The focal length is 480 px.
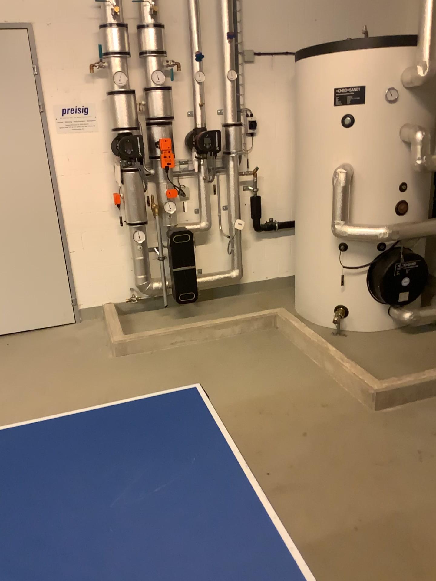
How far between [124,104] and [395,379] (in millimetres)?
2558

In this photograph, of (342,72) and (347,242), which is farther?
(347,242)

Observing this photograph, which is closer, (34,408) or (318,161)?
(34,408)

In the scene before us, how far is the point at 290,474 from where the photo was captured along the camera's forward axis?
7.17 feet

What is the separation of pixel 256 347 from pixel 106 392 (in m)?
1.08

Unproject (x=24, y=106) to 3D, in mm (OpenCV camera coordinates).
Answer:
(-1379, -1275, 3461)

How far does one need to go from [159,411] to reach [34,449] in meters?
0.34

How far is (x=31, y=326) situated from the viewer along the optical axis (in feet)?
12.9

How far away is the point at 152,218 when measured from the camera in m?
3.82

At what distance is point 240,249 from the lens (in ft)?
14.3

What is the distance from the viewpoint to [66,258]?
3857mm

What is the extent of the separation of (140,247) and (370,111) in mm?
1981

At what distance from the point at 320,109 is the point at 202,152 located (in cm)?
100

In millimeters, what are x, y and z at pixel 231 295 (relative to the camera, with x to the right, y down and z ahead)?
(130, 97, 4285)

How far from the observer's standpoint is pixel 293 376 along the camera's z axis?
301 cm

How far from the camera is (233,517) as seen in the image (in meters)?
1.00

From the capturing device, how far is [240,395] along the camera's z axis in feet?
9.35

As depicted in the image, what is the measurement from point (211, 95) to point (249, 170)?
0.69m

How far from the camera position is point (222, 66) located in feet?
11.9

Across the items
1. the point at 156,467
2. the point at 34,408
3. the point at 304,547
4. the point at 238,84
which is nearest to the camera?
the point at 156,467

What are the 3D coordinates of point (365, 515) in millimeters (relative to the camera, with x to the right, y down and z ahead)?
(601, 934, 1948)

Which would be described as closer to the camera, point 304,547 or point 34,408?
point 304,547

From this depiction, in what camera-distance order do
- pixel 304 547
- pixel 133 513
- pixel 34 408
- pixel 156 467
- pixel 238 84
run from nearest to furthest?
pixel 133 513
pixel 156 467
pixel 304 547
pixel 34 408
pixel 238 84
